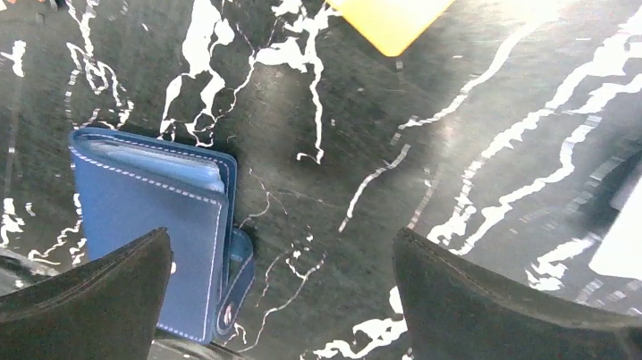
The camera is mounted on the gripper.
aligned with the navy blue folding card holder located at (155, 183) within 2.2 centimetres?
No
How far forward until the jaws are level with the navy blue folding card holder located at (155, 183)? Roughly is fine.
2 centimetres
